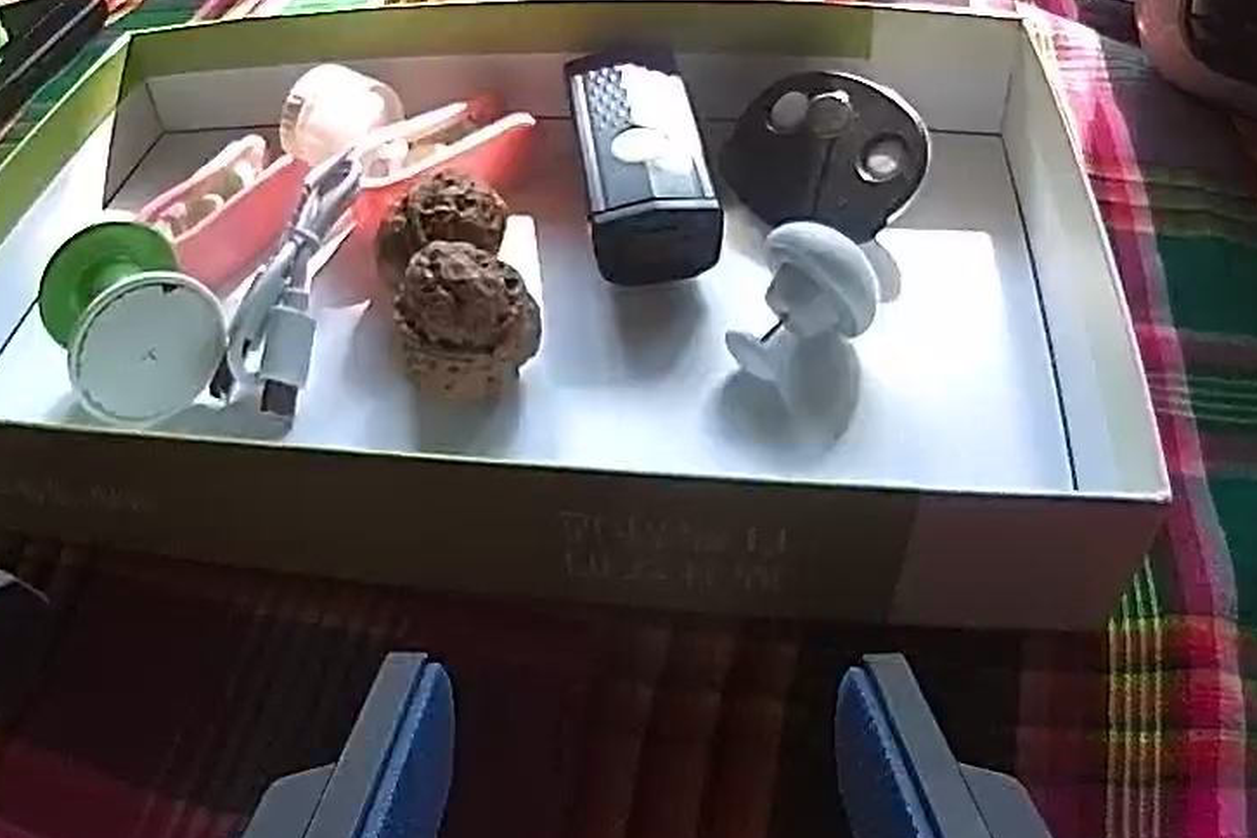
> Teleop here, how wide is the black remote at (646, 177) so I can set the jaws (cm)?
About 2.5 centimetres, judging by the image.
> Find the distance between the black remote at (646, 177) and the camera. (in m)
Looks like 0.215 metres.
